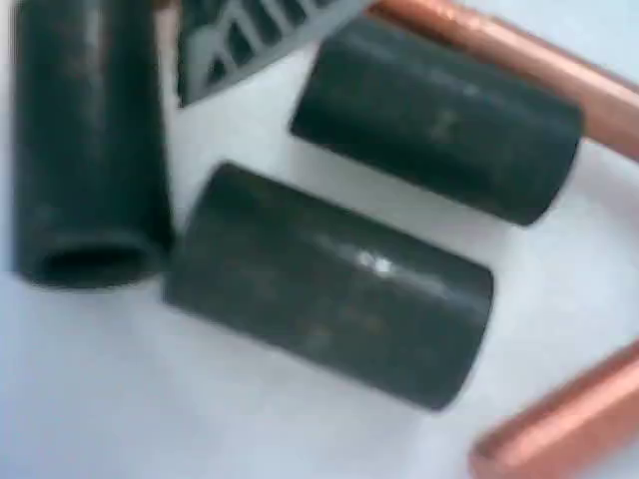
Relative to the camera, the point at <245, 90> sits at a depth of 6 inches.
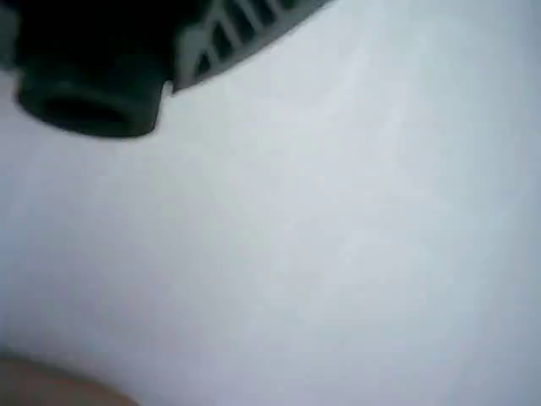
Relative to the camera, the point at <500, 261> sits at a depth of 8 inches.
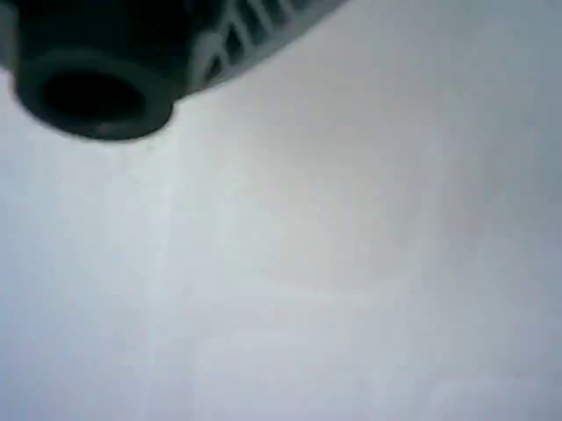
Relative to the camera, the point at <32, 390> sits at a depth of 7 inches.
